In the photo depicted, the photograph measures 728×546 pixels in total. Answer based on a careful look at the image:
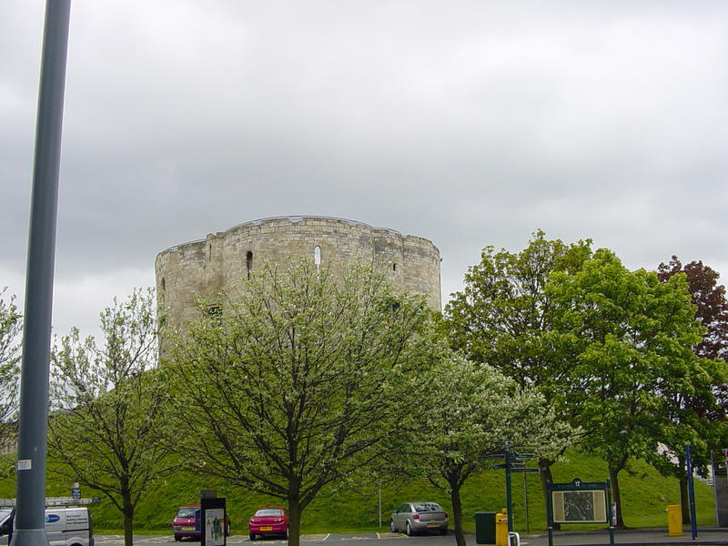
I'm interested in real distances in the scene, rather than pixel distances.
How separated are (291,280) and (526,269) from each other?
53.6ft

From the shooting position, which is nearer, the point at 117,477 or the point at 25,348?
the point at 25,348

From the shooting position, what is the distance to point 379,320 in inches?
734

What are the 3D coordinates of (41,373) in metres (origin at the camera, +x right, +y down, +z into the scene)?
(-2.29, 0.71, 5.76)

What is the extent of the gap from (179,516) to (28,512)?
88.5 ft

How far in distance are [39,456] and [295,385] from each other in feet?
39.5

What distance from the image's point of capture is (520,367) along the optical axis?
3155 centimetres

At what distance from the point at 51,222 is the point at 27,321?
75 centimetres

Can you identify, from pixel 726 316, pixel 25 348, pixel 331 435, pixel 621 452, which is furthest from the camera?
pixel 726 316

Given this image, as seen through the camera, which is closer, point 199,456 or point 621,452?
point 199,456

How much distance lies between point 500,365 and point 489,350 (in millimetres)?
723

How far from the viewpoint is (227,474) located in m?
18.5

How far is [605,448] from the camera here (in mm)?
28016

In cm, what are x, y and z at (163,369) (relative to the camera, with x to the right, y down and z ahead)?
(-500, 241, 2019)

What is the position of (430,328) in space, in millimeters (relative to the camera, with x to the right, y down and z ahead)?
(1625, 1337, 19688)

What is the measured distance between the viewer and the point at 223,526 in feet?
57.1

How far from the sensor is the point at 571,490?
20.0m

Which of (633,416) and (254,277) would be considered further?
(633,416)

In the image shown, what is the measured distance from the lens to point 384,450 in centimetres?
1867

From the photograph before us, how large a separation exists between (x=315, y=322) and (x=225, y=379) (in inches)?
91.8

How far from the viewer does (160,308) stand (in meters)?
23.6

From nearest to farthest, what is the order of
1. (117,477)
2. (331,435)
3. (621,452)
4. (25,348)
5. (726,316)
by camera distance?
(25,348)
(331,435)
(117,477)
(621,452)
(726,316)

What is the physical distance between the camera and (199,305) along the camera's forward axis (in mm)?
19859
